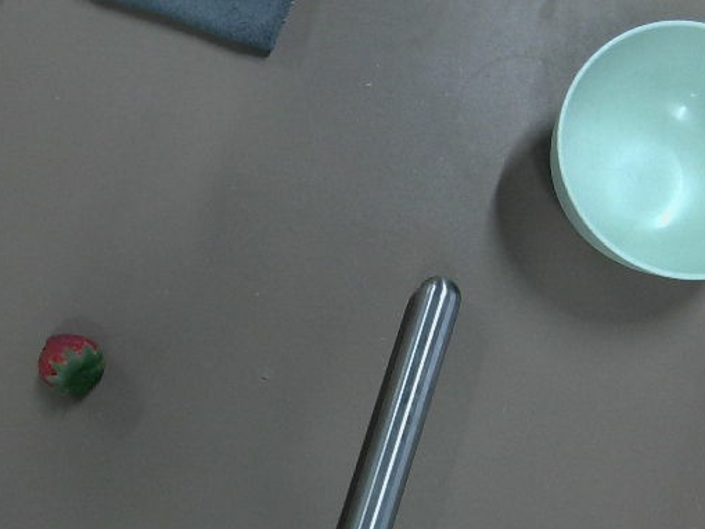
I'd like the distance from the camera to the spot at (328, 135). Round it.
38 centimetres
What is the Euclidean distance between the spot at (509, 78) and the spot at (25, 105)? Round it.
28 centimetres
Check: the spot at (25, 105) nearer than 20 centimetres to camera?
No
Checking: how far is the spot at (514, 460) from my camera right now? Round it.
36 centimetres
